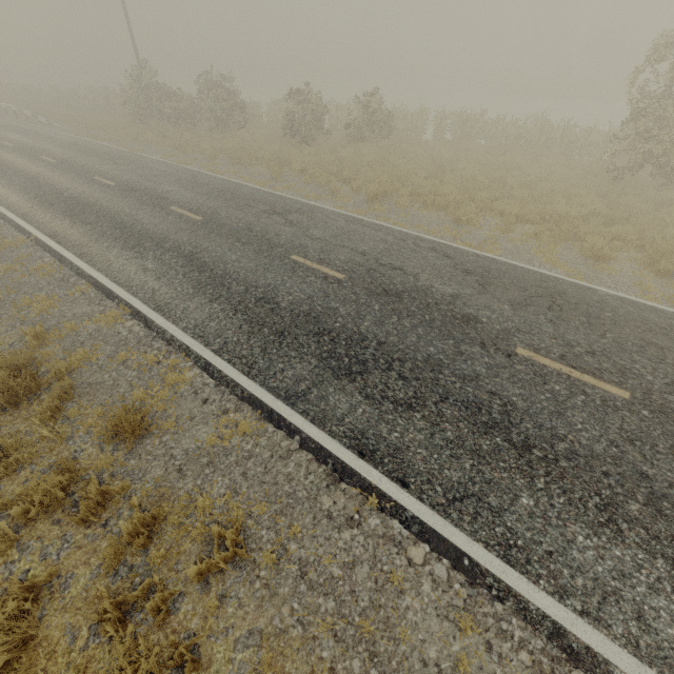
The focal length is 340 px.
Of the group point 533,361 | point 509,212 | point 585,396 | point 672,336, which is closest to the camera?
point 585,396

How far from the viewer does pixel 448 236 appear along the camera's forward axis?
34.9 ft

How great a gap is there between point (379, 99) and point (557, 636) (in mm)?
22213

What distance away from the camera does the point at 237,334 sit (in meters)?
6.74

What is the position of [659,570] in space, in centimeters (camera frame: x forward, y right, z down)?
(369, 354, 256)

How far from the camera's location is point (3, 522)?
12.9 ft

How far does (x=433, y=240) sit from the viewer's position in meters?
10.0

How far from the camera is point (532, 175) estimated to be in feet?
47.2

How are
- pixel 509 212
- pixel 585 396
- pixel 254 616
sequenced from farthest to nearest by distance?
pixel 509 212
pixel 585 396
pixel 254 616

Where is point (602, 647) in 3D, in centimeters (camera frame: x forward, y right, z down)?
(327, 258, 301)

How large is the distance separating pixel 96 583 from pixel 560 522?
545 cm

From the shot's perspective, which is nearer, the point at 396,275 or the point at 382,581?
the point at 382,581

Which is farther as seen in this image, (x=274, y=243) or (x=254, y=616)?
(x=274, y=243)

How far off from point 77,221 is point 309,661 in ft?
43.4

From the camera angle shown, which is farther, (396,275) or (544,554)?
(396,275)

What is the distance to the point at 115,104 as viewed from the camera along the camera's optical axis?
93.9 feet

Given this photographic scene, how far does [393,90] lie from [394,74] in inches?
1142

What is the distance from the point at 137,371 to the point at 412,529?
5383 millimetres

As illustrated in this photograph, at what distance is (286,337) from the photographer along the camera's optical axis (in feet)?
21.7

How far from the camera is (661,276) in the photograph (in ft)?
28.7

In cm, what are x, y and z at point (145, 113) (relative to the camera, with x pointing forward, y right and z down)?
(2434, -1381, -1617)

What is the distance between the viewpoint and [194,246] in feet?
31.2
